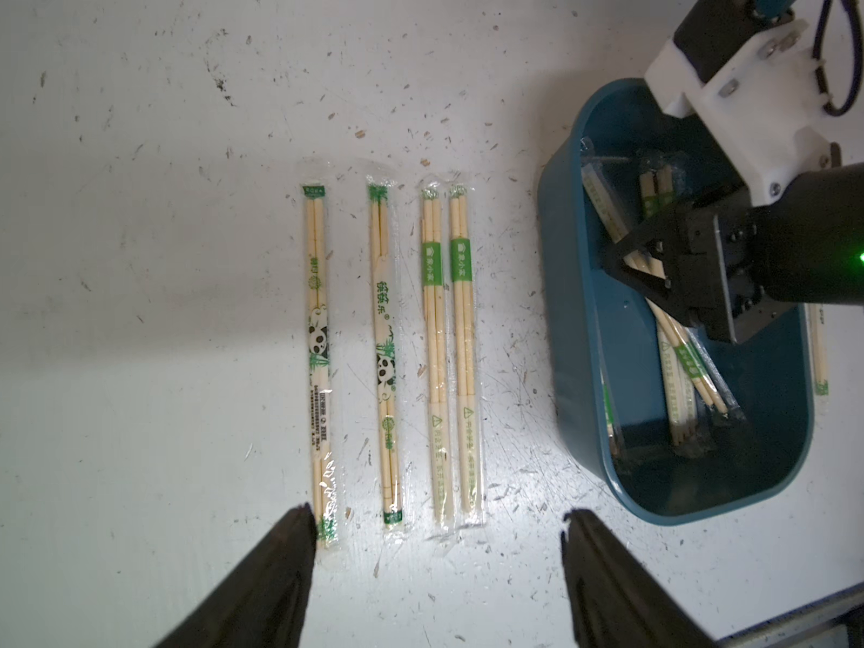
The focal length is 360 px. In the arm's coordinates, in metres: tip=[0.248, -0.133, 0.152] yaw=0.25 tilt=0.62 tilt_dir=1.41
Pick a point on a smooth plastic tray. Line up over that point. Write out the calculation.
Smooth plastic tray: pixel (675, 489)
Spot straight below the gripper: (383, 429)
Error right in the image ≈ 0.180 m
Error up in the image ≈ -0.038 m
Image right, in the arm's axes = (cos(yaw), sin(yaw)) = (cos(0.25), sin(0.25)) = (0.969, 0.247)
Image up, in the arm's axes = (-sin(yaw), cos(yaw)) = (-0.247, 0.969)
Move = error right × image right + error up × image up = 0.180 × (0.969, 0.247) + (-0.038) × (-0.247, 0.969) = (0.184, 0.008) m
New position = tip + move = (0.248, -0.133) + (0.184, 0.008) = (0.432, -0.125) m
Length of the move = √(0.184² + 0.008²) = 0.184 m
Lined up before moving (within 0.02 m)? 0.184 ≥ 0.02, so no
